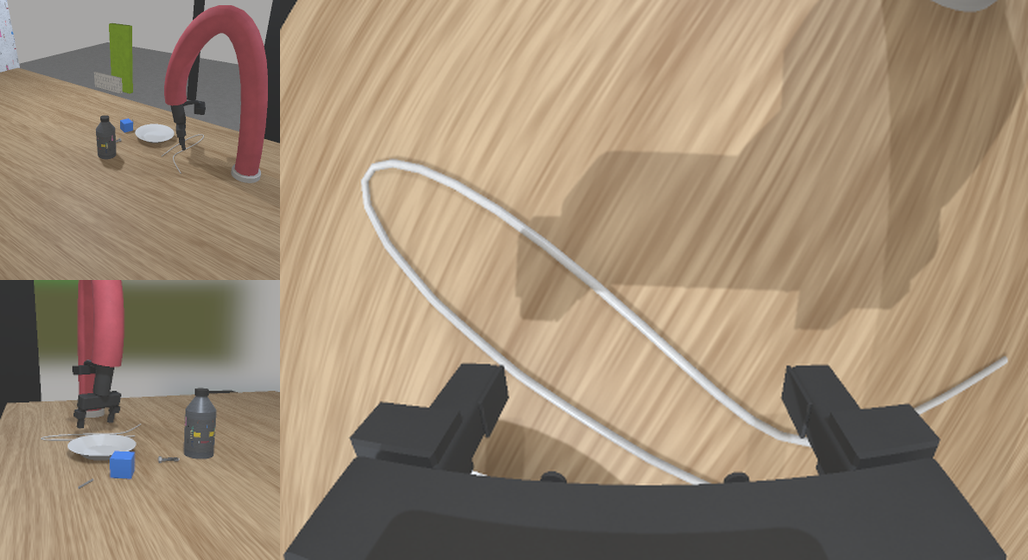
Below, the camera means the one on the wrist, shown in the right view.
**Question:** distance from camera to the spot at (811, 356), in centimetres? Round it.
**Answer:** 16 centimetres.

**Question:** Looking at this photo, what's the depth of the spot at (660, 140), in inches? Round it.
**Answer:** 6 inches.

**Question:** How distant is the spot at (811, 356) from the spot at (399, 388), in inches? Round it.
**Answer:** 7 inches.

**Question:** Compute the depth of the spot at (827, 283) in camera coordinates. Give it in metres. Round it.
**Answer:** 0.15 metres.

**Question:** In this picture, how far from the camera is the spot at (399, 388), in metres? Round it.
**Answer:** 0.16 metres.

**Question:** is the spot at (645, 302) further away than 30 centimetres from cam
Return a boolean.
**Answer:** False

